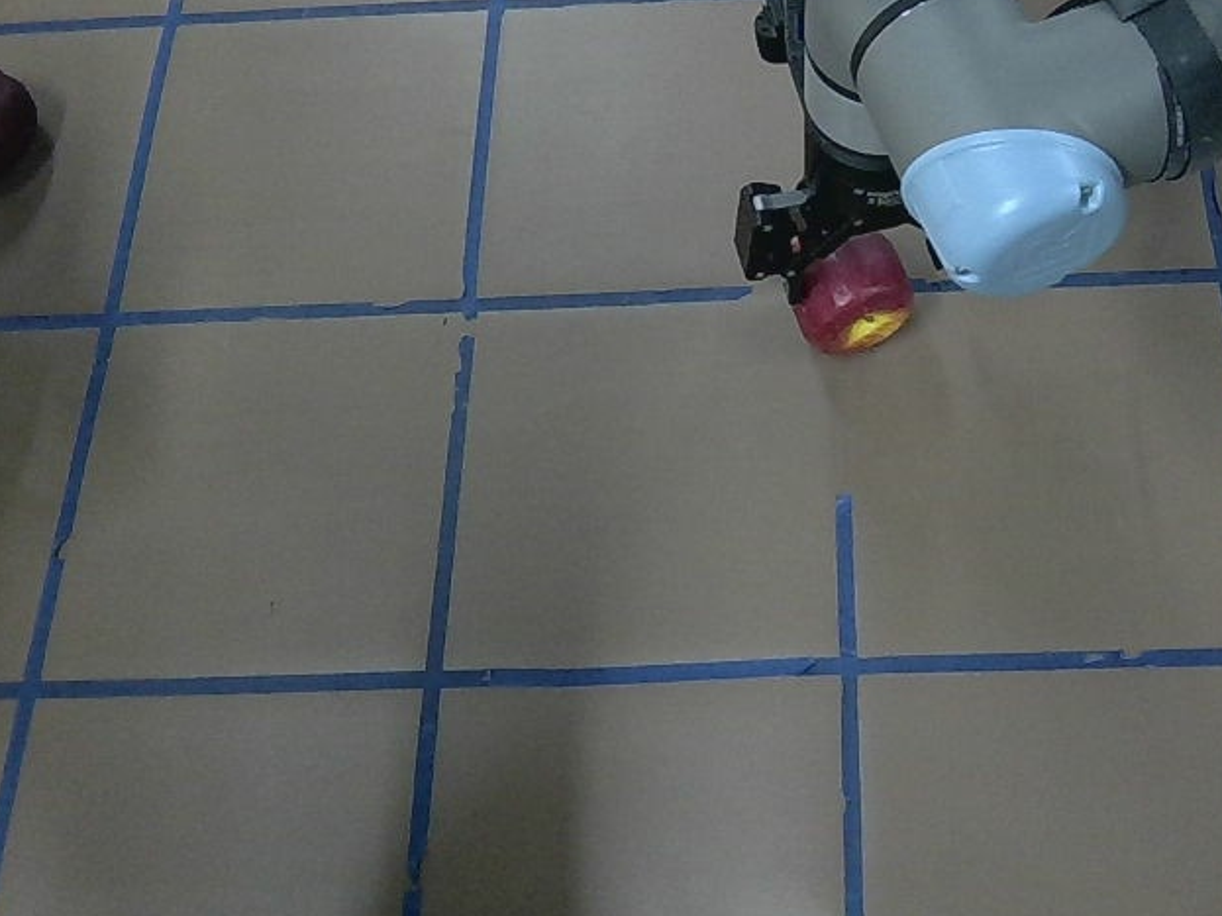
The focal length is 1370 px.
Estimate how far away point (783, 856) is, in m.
0.746
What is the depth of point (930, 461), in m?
0.834
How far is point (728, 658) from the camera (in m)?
0.791
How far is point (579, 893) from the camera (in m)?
0.743
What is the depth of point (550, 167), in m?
0.939
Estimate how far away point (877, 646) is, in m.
0.792
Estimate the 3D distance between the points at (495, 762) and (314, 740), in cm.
10.5
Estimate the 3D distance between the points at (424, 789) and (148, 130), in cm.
50.5
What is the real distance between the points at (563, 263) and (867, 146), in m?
0.320
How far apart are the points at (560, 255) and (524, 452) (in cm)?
13.6
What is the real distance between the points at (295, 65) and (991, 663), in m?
0.639
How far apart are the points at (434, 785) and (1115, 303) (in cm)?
49.8
